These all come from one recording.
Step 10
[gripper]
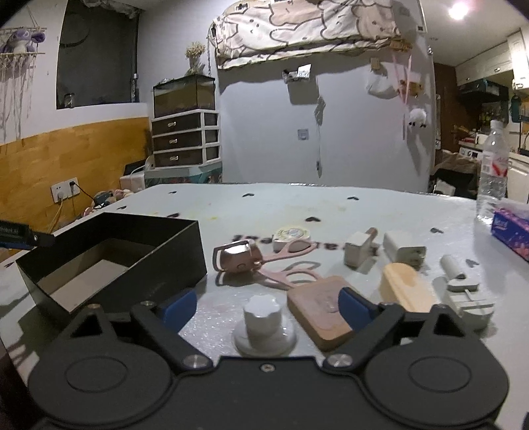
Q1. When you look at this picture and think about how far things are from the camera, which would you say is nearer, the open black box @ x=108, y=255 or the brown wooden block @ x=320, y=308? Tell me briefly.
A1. Should be the brown wooden block.

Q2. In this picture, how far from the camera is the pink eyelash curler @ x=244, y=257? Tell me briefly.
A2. That's 270 mm.

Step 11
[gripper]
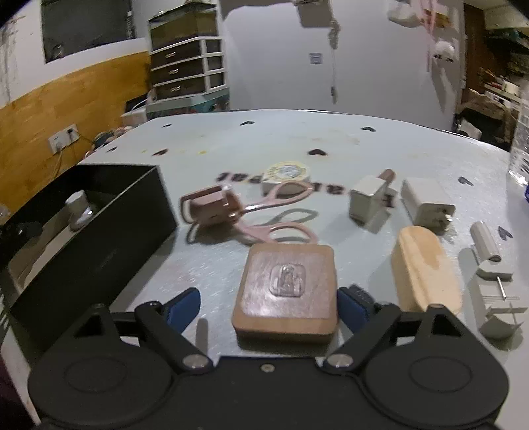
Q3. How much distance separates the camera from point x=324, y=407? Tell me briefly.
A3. That's 41 mm.

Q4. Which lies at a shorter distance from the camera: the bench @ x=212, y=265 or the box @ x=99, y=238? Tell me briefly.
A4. The box.

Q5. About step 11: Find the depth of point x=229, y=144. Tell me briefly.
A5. The depth is 402 mm.

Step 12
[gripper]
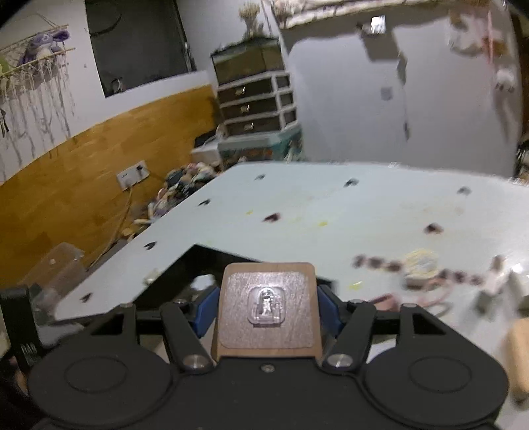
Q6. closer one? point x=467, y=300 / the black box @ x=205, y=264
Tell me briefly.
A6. It looks like point x=467, y=300 is nearer.

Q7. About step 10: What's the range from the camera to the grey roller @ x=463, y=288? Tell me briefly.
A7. 192 mm or so.

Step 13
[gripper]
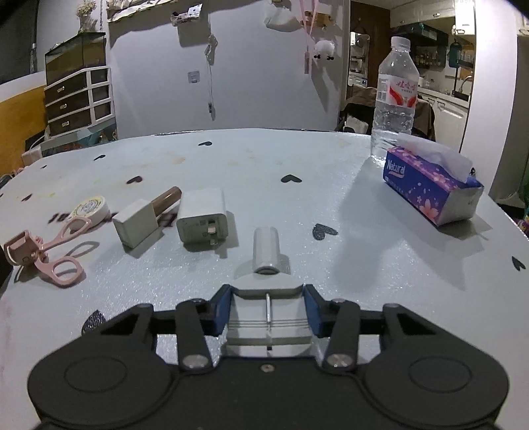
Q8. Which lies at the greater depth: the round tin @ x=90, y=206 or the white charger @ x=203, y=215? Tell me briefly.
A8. The round tin is farther.

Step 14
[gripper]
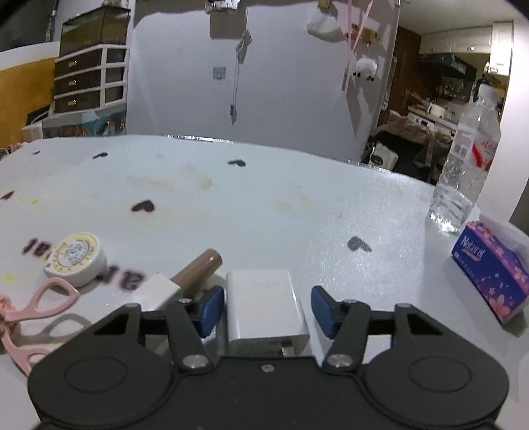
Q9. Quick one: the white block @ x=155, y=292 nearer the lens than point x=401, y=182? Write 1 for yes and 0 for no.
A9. 1

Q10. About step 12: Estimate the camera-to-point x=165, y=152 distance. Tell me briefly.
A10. Roughly 1154 mm from the viewpoint.

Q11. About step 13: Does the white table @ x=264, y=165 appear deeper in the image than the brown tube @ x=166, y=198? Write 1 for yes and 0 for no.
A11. 1

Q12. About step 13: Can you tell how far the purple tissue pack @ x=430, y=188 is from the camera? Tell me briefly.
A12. Roughly 228 mm.

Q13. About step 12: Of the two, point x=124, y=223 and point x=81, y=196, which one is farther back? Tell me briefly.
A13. Farther: point x=124, y=223

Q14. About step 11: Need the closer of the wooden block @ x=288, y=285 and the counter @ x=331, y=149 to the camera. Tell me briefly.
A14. The wooden block.

